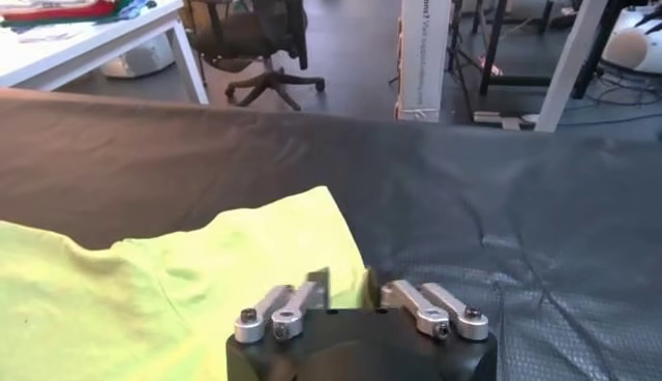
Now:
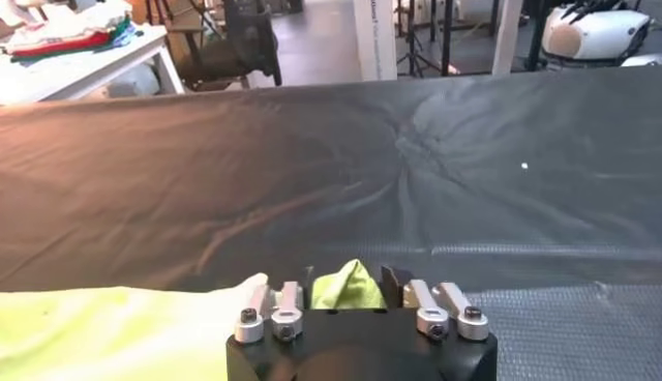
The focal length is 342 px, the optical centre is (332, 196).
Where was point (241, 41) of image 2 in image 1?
[268, 17]
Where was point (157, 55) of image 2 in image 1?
[171, 30]
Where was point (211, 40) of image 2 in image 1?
[237, 10]
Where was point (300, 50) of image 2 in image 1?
[331, 29]
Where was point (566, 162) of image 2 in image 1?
out of view
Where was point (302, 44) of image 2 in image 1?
[334, 21]
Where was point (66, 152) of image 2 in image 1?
[17, 181]
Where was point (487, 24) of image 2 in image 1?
[538, 20]
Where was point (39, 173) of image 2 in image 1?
out of view
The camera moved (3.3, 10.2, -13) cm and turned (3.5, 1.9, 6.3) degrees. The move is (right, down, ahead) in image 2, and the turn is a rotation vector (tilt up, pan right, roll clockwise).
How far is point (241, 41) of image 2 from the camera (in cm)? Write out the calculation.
Same point in image 1: (268, 17)
Lens distortion: small
Without the rotation = (268, 17) rotated by (-3.5, -1.9, -6.3) degrees = (240, 50)
Disparity in y = 50 - 41 = 9 px, too small to triangulate
Estimated depth ~ 177.7 cm
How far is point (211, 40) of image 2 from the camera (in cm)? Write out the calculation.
Same point in image 1: (237, 10)
Lens distortion: small
Without the rotation = (237, 10) rotated by (-3.5, -1.9, -6.3) degrees = (209, 46)
Disparity in y = 46 - 40 = 6 px, too small to triangulate
Estimated depth ~ 185.2 cm
